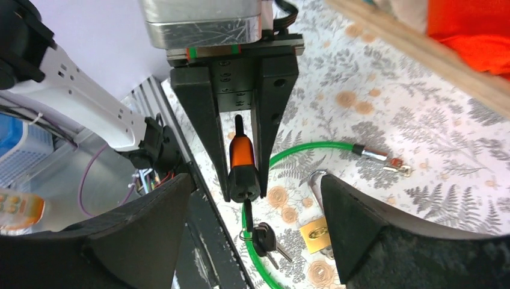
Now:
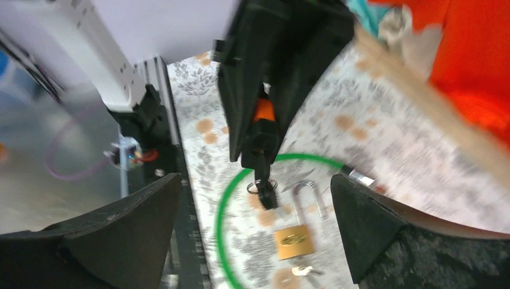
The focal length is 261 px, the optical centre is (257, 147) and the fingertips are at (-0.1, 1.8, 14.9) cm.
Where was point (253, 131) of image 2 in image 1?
[232, 179]
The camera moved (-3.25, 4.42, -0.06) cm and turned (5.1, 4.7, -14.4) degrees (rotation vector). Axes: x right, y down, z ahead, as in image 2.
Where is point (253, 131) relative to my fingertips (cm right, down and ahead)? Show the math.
In image 1: (232, 179)
Lens distortion: small
With the camera's turn undone = (232, 179) rotated by (-5.1, -4.7, 14.4) degrees = (200, 193)
Shift in y = 193 - 131 = 62 px
Pixels from centre = 193 - 147 = 46 px
Depth = (focal length × move down - pixels from centre × move ahead) / shift = (261 × 4.42 - 46 × (-0.06)) / 62 = (1153.62 - (-2.76)) / 62 = 1156.38 / 62 = 18.7 cm
Right of the camera = (x - centre x) × depth / focal length = (253 - 257) × 18.7 / 261 = -0.3 cm
Down from the camera = (y - centre y) × depth / focal length = (131 - 147) × 18.7 / 261 = -1.1 cm
From the fingertips = (right, down, depth) - fingertips = (-0.3, -1.1, 18.7) - (-0.1, 1.8, 14.9) = (-0.2, -2.9, 3.8) cm
Between the fingers? no
